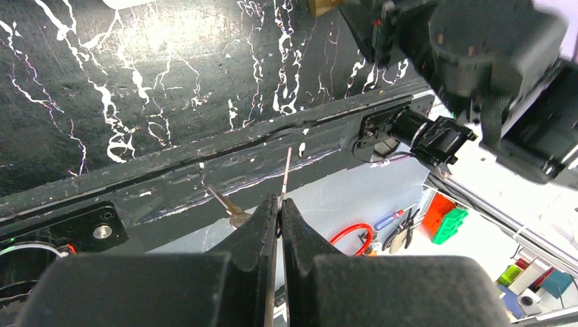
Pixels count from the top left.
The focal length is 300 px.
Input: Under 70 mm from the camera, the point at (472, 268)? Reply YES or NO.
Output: YES
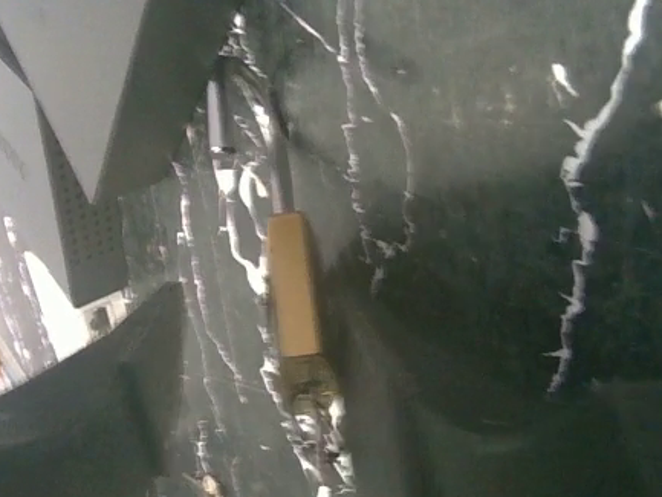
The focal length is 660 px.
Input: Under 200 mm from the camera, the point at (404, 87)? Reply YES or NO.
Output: YES
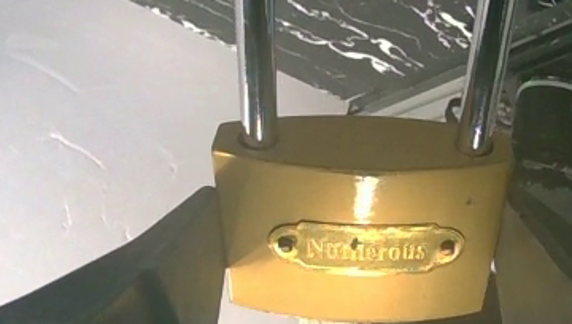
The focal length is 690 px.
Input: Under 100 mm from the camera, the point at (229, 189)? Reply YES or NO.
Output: NO
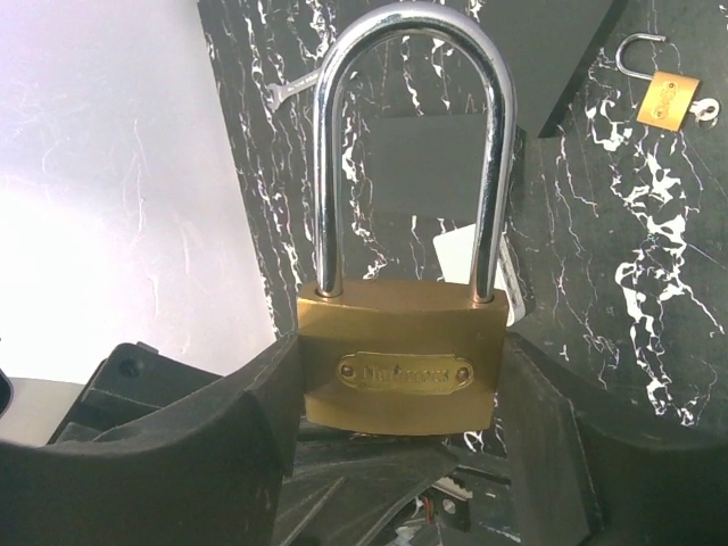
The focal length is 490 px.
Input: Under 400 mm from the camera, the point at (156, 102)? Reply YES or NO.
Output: NO
